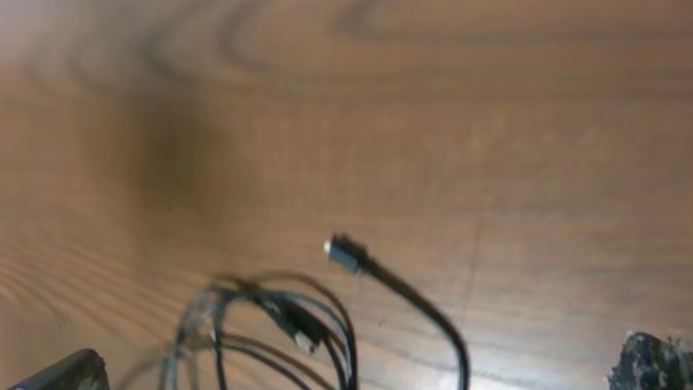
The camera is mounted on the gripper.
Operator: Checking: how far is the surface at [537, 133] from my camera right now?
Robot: 25.5cm
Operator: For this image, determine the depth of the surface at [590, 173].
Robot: 24.1cm
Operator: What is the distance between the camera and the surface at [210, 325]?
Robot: 38.2cm
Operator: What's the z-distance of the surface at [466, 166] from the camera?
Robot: 27.4cm
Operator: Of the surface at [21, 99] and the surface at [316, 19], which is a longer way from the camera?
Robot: the surface at [21, 99]
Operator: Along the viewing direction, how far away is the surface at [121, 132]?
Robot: 44.2cm
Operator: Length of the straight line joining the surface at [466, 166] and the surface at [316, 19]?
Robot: 14.0cm
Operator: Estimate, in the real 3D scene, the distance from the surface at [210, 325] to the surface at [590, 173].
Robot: 28.3cm
